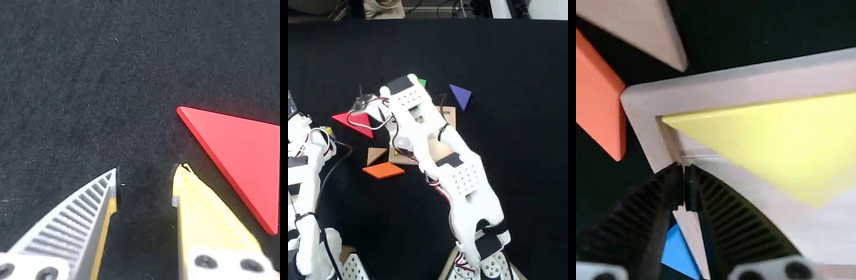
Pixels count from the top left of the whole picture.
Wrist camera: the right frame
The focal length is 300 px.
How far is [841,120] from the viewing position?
0.11 meters

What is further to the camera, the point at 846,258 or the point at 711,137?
the point at 846,258

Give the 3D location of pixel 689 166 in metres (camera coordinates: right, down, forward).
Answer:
(-0.011, 0.011, 0.128)

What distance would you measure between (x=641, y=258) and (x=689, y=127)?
0.05m

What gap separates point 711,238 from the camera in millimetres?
90

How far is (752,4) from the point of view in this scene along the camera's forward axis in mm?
93

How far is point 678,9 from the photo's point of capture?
9.6cm

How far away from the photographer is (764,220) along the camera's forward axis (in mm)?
96

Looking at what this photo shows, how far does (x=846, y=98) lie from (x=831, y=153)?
0.03 meters

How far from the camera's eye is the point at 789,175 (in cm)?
12.8

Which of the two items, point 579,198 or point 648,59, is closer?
point 648,59

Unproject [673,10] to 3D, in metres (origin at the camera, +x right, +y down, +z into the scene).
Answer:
(-0.014, -0.043, 0.097)

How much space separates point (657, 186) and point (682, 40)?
0.179 feet

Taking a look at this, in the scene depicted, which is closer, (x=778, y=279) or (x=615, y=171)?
(x=778, y=279)

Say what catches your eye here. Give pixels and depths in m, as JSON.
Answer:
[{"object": "yellow triangle", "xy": [806, 144], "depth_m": 0.115}, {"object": "square wooden tray", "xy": [760, 79], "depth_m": 0.099}, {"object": "bare wooden triangle", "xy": [622, 9], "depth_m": 0.095}]

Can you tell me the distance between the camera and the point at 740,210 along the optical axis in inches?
3.98

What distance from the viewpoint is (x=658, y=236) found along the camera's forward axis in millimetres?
100

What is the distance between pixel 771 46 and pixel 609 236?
0.260 feet
